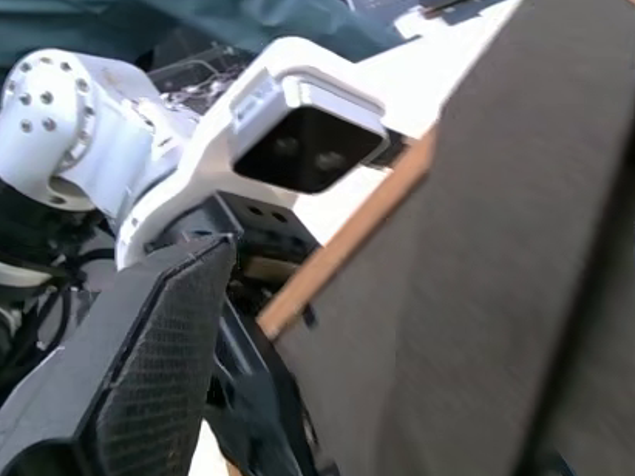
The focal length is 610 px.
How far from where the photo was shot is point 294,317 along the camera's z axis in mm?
186

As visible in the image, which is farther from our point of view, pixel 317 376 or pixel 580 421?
pixel 317 376

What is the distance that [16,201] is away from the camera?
28.7cm

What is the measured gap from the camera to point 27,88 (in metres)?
0.260

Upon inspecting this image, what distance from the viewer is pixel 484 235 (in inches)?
5.33

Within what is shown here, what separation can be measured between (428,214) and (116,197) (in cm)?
14.6

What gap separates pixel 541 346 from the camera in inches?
4.88

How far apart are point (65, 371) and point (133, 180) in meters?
0.183

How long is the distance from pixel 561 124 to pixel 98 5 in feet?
2.609

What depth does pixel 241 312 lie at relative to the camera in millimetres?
191

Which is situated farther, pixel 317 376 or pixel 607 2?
pixel 317 376

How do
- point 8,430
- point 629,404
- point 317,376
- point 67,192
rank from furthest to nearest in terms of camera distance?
point 67,192, point 317,376, point 629,404, point 8,430

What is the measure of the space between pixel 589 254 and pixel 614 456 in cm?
4.0

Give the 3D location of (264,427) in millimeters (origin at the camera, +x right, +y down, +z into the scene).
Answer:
(-13, 50, 166)

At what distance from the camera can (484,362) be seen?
0.133 metres

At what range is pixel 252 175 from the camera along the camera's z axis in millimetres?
212

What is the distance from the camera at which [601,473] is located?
11.9cm

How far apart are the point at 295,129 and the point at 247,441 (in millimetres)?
96

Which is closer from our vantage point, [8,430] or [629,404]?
[8,430]

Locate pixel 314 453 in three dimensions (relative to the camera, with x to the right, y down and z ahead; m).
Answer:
(0.000, 0.058, 0.169)

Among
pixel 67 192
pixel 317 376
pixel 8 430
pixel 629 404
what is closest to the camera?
pixel 8 430

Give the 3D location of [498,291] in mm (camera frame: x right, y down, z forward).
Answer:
(40, 12, 132)

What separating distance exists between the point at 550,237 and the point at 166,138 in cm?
16.3
